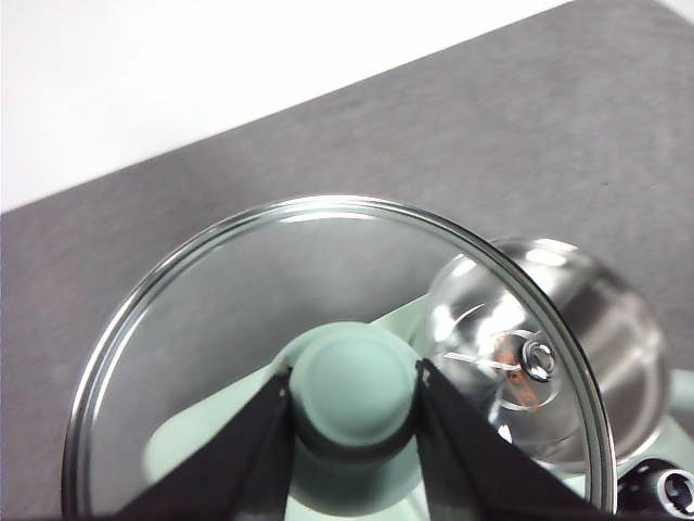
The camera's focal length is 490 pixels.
How far into the scene is the little mint-green knob at x=356, y=382, counting from the camera? Round it. Answer in a sentence.
=> I'd estimate 0.11m.
Is the surface at x=433, y=421 nearer than 0.05m to the camera or not?
=> No.
Does the surface at x=440, y=429 fall at a range of less than 0.04m from the camera?
=> No.
From this vantage point, how far off is the surface at x=500, y=437? Round it. Tell me briefly.
=> Looks like 0.08m.
Between the little mint-green knob at x=356, y=382 and the surface at x=500, y=437, what's the distance? Round it. Tell me briefly.
=> Somewhere around 0.03m.
Estimate the distance from the camera to the surface at x=385, y=162. Round it. Tell me briefly.
=> Roughly 0.57m.
How far away from the viewer does the surface at x=592, y=96 sit? Round it. Tell me briefly.
=> Maybe 0.65m.
